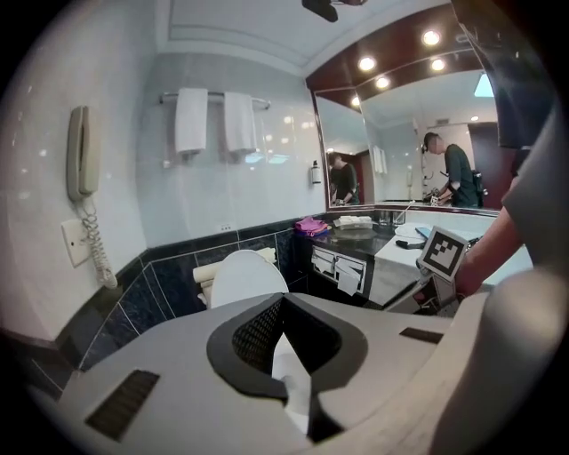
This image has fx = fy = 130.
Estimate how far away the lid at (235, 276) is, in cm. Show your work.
Actual size: about 27.7 cm
Endpoints: (212, 282), (277, 267)
Size in pixels = sqrt((277 - 212)^2 + (282 - 267)^2) = 67 px
Depth = focal length * actual size / size in pixels = 130 * 27.7 / 67 = 53.7 cm
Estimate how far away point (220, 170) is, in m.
0.615
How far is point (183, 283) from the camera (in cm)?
57.1
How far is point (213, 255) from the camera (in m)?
0.644
